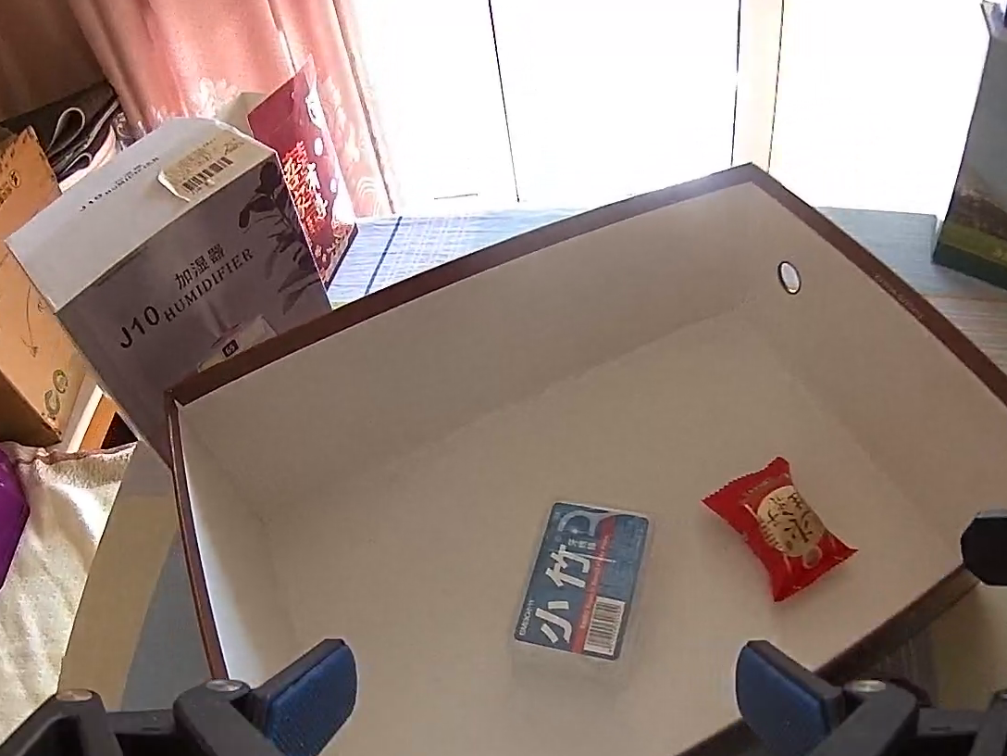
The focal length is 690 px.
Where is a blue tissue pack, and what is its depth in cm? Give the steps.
Location: (584, 604)
Edges: (533, 566), (635, 593)
Apparent size = sqrt((635 - 533)^2 + (593 - 566)^2) = 106 px
Physical size: about 4.9 cm
Depth = focal length * physical size / apparent size = 690 * 4.9 / 106 = 31.9 cm
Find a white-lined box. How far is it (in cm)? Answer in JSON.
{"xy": [413, 412], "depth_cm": 37.9}
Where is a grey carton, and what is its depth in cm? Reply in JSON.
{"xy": [172, 301], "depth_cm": 28.9}
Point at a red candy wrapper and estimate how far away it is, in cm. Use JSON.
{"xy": [778, 528], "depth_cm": 32.6}
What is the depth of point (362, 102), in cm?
120.6
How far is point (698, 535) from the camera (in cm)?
35.7
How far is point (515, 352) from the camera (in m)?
0.383
